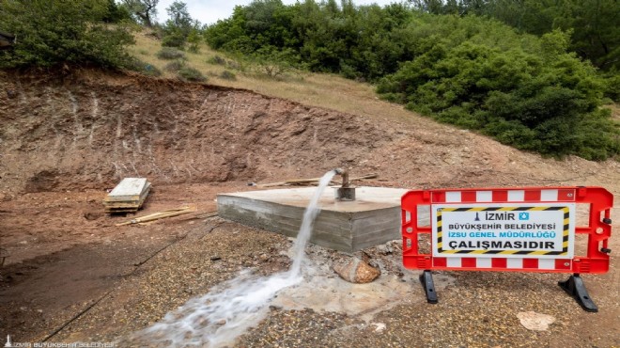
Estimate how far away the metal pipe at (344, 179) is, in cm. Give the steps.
Opposite edges: (338, 167), (348, 187)
Physical size ≈ 32.8 cm
Apparent size = √((348 − 338)² + (187 − 167)²) = 22 px
Focal length ≈ 350 px
Distance from the camera = focal length × physical size / apparent size = 350 × 32.8 / 22 = 521.8 cm
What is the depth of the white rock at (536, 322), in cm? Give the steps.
Opposite edges: (516, 315), (553, 322)
Physical size ≈ 35.1 cm
Apparent size = √((553 − 516)² + (322 − 315)²) = 38 px
Distance from the camera = focal length × physical size / apparent size = 350 × 35.1 / 38 = 323.3 cm
